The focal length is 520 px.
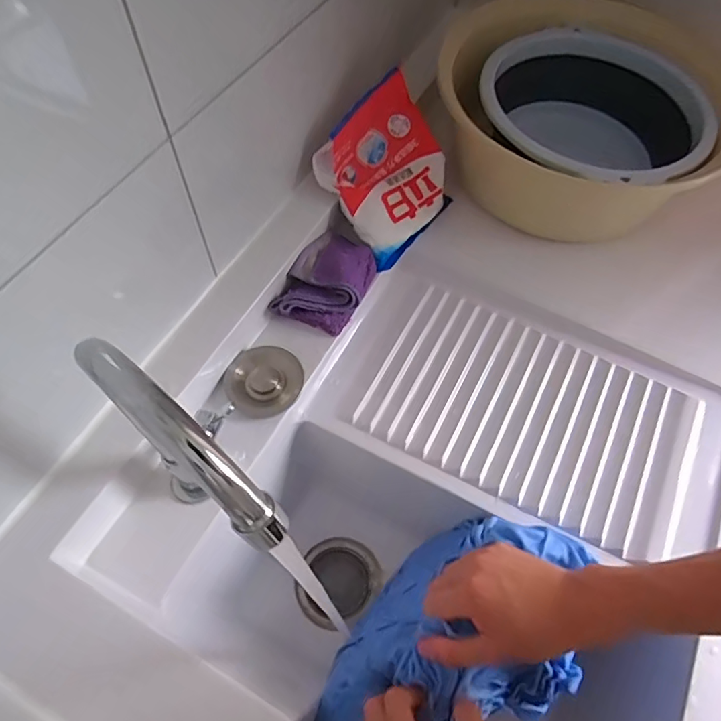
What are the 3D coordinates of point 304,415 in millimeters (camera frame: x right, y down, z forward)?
(-62, 61, 585)

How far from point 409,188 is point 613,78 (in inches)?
14.09

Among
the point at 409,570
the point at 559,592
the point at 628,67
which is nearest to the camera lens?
the point at 559,592

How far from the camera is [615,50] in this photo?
2.332 feet

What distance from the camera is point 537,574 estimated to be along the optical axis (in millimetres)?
398

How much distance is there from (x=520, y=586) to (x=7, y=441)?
1.540 feet

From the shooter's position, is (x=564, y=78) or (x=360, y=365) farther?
(x=564, y=78)

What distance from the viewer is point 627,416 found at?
602mm

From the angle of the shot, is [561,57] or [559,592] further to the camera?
[561,57]

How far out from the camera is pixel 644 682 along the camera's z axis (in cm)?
62.5

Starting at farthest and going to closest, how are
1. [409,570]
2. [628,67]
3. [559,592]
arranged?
[628,67]
[409,570]
[559,592]

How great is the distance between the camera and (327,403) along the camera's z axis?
23.12 inches

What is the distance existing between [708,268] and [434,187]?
567 mm

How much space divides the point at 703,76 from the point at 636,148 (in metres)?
0.117

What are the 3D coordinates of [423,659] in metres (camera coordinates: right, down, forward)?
(0.049, 0.235, 0.411)

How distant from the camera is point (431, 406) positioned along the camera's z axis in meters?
0.590

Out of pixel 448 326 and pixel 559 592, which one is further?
pixel 448 326

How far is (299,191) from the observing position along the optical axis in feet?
2.092

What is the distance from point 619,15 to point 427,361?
53.4cm

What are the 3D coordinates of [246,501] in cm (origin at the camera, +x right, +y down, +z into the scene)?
(-5.4, 6.6, 24.6)

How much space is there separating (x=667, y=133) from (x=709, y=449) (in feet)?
1.430

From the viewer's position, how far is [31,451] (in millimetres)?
505

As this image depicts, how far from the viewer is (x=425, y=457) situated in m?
0.557
